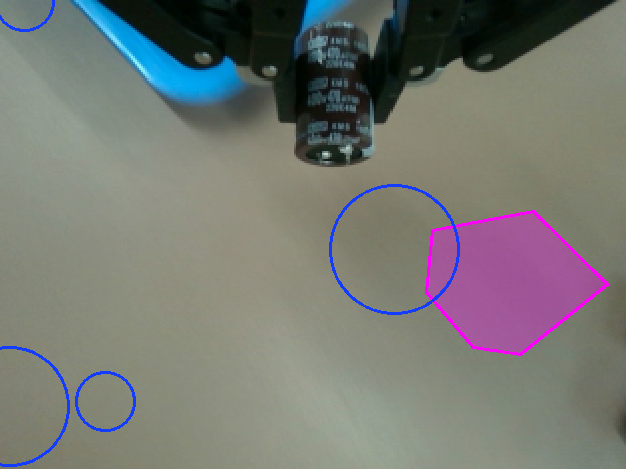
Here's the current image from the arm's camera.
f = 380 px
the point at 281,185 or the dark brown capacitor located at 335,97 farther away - the point at 281,185
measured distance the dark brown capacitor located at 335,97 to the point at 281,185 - 5 in
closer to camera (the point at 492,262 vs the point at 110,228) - the point at 110,228
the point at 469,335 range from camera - 11 in
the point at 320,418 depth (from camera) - 10 in
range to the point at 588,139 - 12 in
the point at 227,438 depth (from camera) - 9 in
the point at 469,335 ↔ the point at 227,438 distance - 7 in
